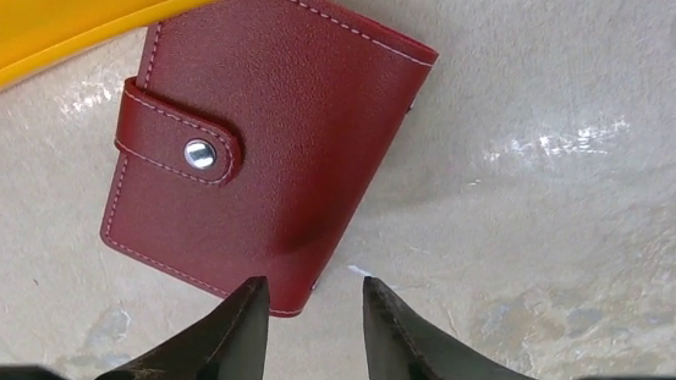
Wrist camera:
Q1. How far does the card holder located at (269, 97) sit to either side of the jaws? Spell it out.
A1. twelve millimetres left

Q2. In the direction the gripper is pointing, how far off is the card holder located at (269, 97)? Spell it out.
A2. thirty-three millimetres

